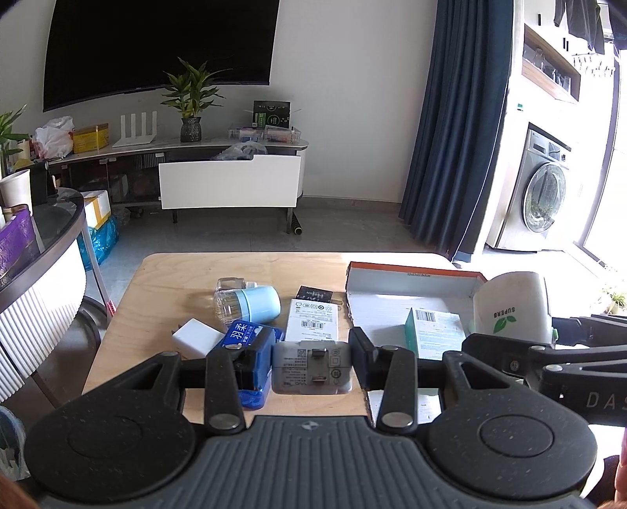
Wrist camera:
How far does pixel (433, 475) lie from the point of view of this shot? 4.2cm
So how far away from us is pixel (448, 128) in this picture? 122.1cm
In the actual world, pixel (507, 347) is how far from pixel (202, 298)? 36.6cm
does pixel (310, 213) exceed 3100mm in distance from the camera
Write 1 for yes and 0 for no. 0
